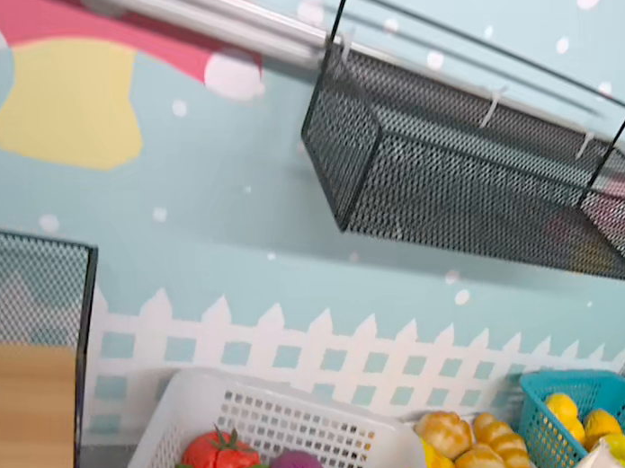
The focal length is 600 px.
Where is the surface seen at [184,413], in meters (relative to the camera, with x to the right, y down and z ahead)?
(-0.121, 0.168, 0.612)

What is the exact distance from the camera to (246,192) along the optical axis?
635 millimetres

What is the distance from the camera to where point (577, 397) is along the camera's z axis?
89.4cm

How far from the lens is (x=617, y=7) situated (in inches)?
25.65

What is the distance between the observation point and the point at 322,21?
1.920ft

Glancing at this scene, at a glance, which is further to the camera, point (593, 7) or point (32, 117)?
point (593, 7)

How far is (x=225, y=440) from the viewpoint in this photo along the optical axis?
610 millimetres

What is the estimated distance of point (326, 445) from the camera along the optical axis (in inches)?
25.47

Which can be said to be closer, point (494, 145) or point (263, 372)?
point (494, 145)

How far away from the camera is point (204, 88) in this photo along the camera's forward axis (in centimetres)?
58.5

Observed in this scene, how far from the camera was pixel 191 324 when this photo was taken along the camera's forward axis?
2.231 feet

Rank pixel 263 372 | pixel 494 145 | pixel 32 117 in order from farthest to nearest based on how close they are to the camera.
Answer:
1. pixel 263 372
2. pixel 494 145
3. pixel 32 117

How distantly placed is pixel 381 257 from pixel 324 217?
87mm

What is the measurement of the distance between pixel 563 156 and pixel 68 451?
0.56m

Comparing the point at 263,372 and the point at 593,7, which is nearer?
the point at 593,7

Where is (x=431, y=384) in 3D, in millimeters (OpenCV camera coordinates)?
(169, 198, 820)

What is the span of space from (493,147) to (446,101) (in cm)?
7.8

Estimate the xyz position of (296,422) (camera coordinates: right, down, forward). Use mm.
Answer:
(-15, 191, 644)

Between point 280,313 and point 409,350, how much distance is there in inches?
7.46

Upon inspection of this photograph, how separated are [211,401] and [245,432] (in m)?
0.05

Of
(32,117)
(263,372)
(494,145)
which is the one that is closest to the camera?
(32,117)

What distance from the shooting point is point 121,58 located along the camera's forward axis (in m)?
0.56

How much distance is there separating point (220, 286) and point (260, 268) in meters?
0.04
